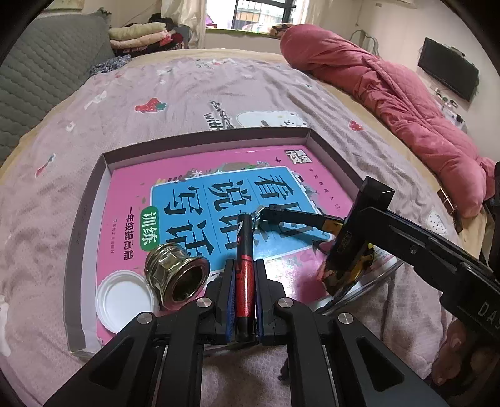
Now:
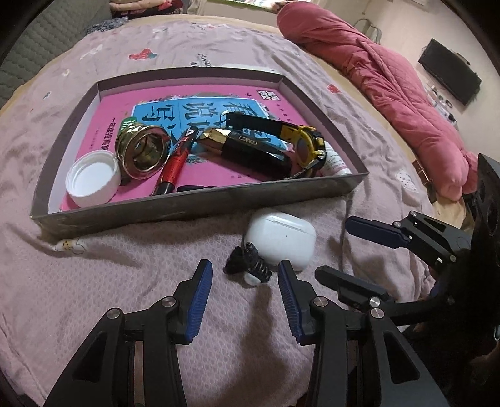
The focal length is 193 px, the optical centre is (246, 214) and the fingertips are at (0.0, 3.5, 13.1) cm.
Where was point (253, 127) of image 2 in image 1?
[292, 221]
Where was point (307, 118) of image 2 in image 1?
[341, 180]
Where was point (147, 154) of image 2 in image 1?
[186, 285]
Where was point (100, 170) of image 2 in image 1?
[132, 293]
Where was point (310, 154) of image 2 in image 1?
[358, 258]
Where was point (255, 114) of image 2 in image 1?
[291, 192]
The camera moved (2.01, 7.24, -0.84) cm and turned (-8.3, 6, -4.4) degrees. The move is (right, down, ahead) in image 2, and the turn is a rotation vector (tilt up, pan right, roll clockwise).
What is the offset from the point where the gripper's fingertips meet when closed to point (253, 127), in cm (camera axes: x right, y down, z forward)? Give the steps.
Match in image 1: (292, 221)
Lens distortion: too large to triangulate
Depth ≈ 18.5 cm
Right of the camera ≈ 0.7 cm
Down from the camera ≈ -9.0 cm
From the fingertips = (right, down, depth) − fingertips = (0.7, -9.0, 18.5) − (0.0, 3.5, 13.1) = (0.7, -12.5, 5.4) cm
Between the fingers? no
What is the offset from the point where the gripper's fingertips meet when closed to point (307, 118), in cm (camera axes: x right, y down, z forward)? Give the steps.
Match in image 1: (341, 180)
Lens distortion: too large to triangulate
Depth ≈ 23.8 cm
Right of the camera ≈ 8.6 cm
Down from the camera ≈ -13.4 cm
From the fingertips = (right, down, depth) − fingertips = (8.6, -13.4, 23.8) − (0.0, 3.5, 13.1) = (8.6, -16.9, 10.7) cm
Between the fingers? no
